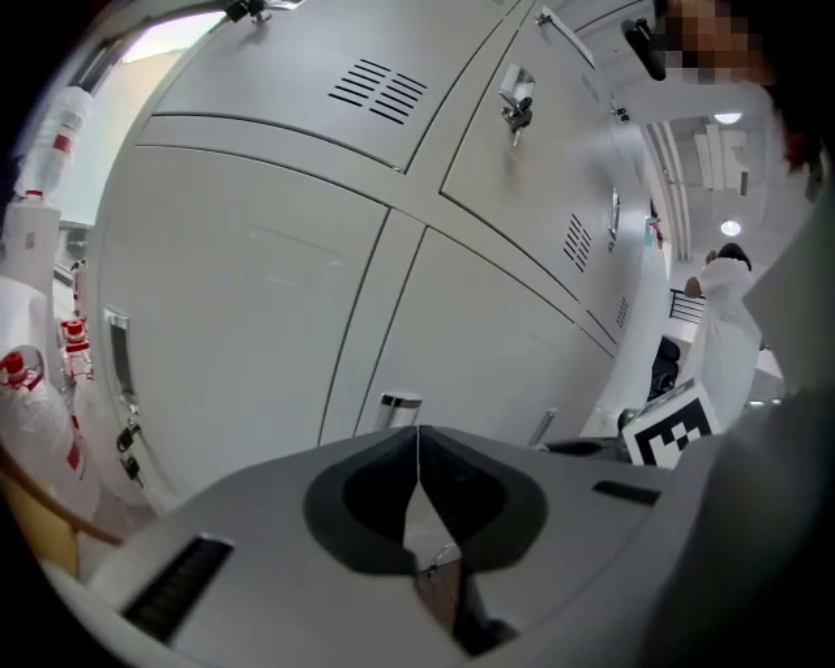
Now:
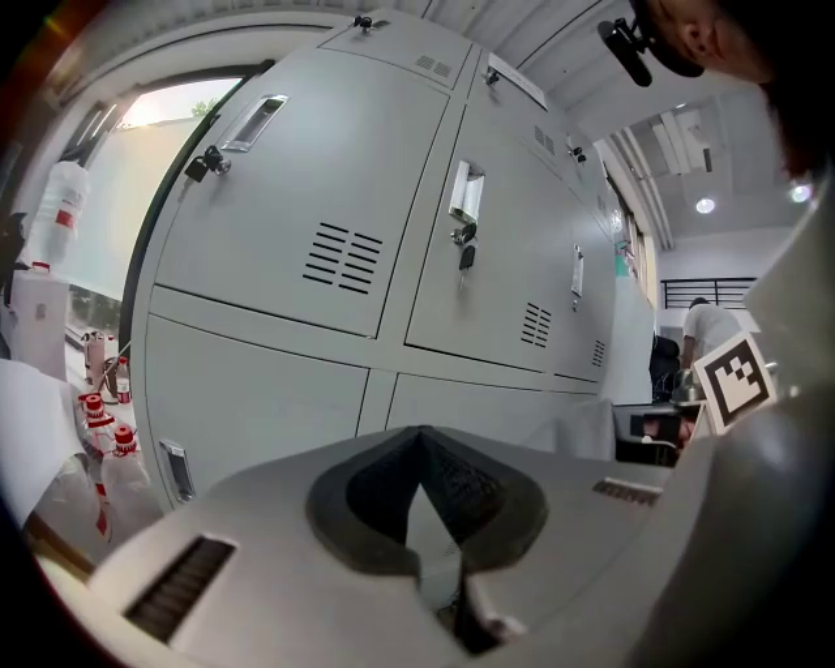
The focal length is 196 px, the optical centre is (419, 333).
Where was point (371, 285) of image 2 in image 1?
[408, 117]
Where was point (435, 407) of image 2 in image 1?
[464, 291]
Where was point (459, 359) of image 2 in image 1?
[500, 238]
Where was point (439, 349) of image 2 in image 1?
[479, 214]
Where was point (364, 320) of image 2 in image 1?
[394, 149]
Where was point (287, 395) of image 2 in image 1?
[269, 225]
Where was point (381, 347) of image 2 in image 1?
[410, 186]
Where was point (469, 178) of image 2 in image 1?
[518, 80]
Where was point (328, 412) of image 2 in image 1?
[320, 258]
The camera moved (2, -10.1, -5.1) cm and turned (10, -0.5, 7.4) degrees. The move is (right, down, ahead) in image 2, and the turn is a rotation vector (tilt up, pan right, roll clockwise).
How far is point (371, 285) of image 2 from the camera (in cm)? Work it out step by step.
Match in image 1: (408, 117)
Lens distortion: too large to triangulate
Estimated depth ≈ 19.1 cm
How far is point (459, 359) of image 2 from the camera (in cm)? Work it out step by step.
Match in image 1: (500, 238)
Lens distortion: too large to triangulate
Estimated depth ≈ 23.4 cm
